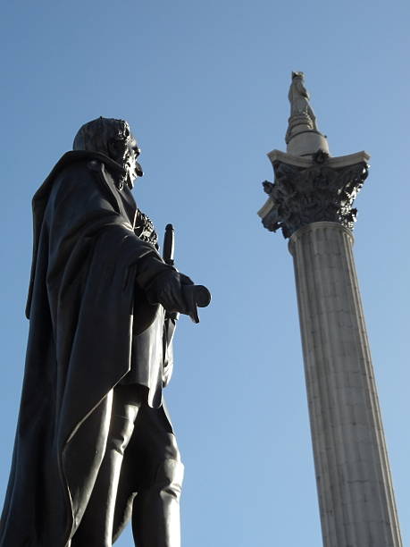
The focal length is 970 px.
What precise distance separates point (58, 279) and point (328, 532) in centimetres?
1300

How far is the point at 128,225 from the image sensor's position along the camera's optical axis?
4.06 meters

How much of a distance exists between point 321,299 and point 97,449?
15383 millimetres

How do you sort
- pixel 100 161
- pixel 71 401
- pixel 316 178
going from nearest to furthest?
1. pixel 71 401
2. pixel 100 161
3. pixel 316 178

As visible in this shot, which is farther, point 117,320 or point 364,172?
point 364,172

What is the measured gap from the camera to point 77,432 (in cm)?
350

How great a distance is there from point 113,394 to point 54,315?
1.32 ft

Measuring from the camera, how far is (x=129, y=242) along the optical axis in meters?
3.87

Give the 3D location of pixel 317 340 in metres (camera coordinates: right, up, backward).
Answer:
(2.12, -1.25, -18.19)

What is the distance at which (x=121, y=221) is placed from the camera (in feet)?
13.2

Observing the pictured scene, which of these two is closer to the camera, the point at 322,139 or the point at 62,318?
the point at 62,318

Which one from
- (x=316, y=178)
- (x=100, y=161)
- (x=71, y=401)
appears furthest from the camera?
(x=316, y=178)

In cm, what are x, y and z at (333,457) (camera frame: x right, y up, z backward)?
(220, -314, -1656)

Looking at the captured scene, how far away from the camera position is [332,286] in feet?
61.8

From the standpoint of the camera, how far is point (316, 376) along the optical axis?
17.7 m

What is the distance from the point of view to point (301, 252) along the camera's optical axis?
1961cm

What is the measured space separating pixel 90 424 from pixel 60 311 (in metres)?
0.51

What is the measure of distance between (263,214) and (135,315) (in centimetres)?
1788

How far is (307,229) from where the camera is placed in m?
19.6

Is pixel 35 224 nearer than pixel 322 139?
Yes

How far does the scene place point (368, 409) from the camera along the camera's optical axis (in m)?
17.1

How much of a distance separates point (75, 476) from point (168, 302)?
0.72 metres

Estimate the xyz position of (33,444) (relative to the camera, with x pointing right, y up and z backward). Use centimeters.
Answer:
(-64, -64, -361)
